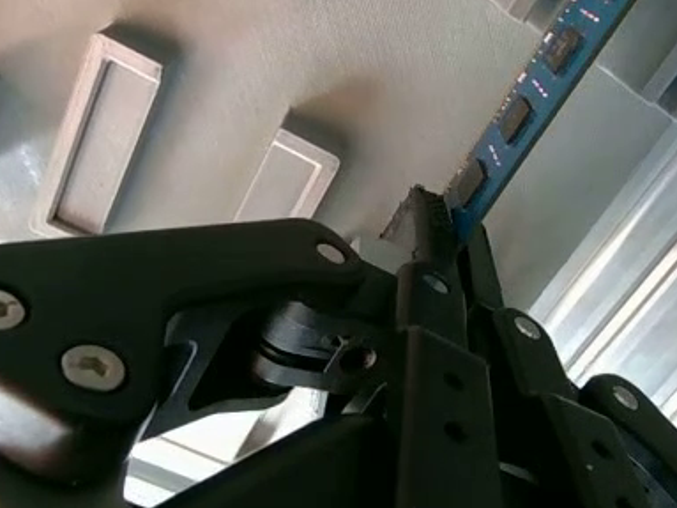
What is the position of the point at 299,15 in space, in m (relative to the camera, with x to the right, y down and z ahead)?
(-0.009, -0.058, 0.173)

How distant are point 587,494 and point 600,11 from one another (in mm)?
94

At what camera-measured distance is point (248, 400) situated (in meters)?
0.12

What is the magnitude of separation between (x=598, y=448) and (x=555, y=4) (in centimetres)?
9.6

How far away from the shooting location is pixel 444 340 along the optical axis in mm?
103

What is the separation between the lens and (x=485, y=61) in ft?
0.57

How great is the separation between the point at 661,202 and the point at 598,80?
45 mm

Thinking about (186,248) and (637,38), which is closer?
(186,248)

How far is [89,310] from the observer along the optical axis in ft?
0.28

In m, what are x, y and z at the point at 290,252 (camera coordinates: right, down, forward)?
(-0.008, 0.000, 0.115)

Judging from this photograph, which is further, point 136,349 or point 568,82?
point 568,82

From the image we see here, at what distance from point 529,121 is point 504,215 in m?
0.05

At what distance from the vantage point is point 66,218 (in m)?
0.19

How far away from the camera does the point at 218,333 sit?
0.10 m

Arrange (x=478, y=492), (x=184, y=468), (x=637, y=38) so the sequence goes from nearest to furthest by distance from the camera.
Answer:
(x=478, y=492)
(x=637, y=38)
(x=184, y=468)

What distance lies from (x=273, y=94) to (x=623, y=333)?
131 millimetres

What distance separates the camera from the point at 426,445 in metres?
0.08

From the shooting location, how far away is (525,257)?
0.20 metres

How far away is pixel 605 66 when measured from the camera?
0.570 feet

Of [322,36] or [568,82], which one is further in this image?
[322,36]

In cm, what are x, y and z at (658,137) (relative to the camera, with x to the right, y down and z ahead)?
(8.6, -3.1, 18.3)

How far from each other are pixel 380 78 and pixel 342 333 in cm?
8.8

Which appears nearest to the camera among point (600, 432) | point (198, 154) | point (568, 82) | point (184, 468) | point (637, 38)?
point (600, 432)
